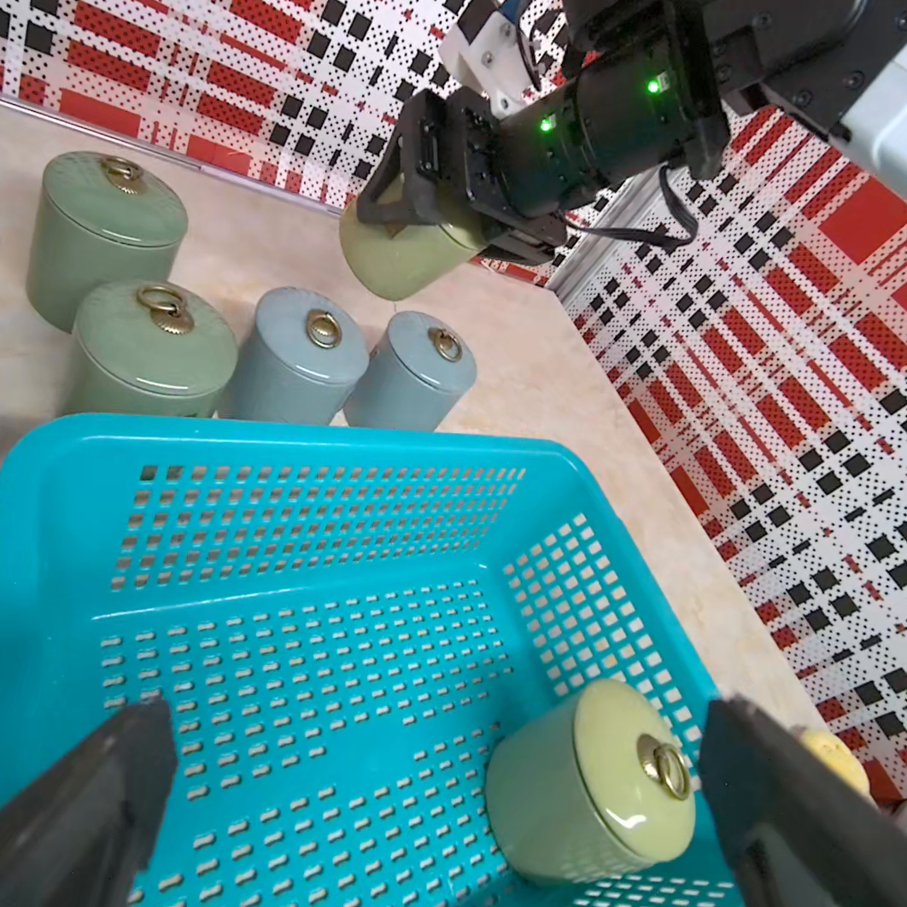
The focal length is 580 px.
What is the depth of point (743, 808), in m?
0.09
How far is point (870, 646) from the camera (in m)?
0.64
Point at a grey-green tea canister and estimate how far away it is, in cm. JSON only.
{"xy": [109, 229], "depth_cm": 33.6}
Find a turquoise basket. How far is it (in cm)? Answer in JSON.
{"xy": [359, 595], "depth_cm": 37.9}
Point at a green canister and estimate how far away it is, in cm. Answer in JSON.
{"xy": [593, 812], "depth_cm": 28.0}
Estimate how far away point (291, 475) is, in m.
0.29
